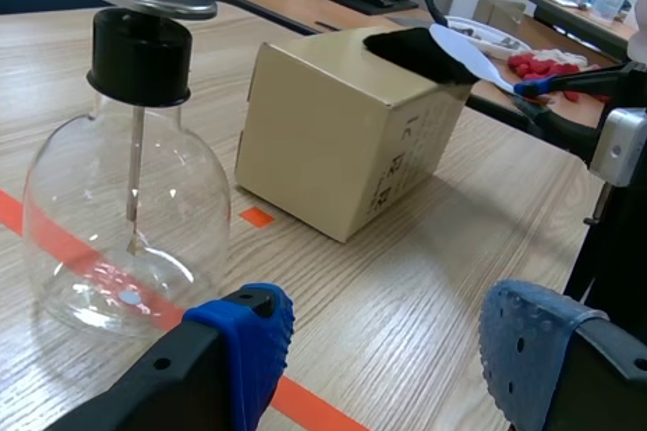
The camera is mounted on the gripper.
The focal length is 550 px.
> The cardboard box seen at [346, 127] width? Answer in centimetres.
12.5 cm
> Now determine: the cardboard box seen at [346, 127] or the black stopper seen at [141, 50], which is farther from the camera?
the cardboard box
